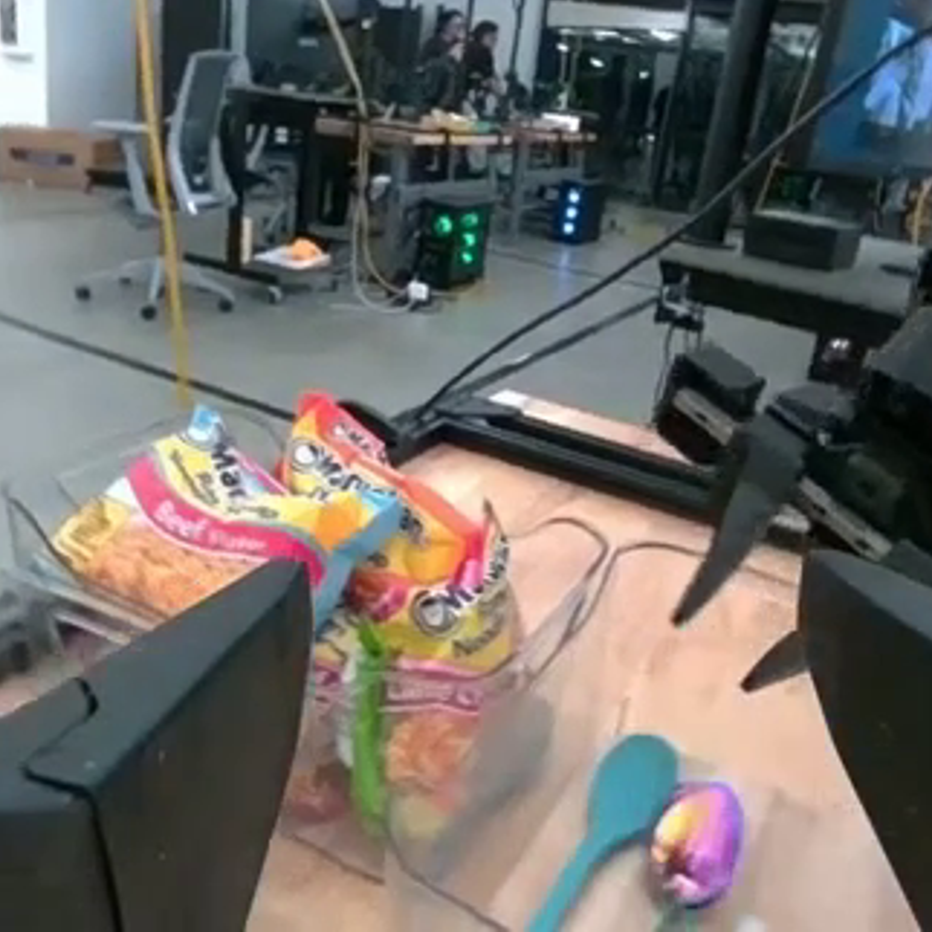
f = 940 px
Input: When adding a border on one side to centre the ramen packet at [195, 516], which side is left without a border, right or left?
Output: Right.
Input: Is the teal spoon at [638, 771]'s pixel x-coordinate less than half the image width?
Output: No.
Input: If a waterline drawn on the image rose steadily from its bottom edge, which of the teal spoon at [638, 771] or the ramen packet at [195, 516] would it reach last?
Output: The ramen packet.
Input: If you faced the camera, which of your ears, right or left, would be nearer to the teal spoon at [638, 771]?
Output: Left.
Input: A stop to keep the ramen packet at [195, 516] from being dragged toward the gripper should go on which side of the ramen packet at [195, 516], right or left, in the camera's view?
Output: Right.
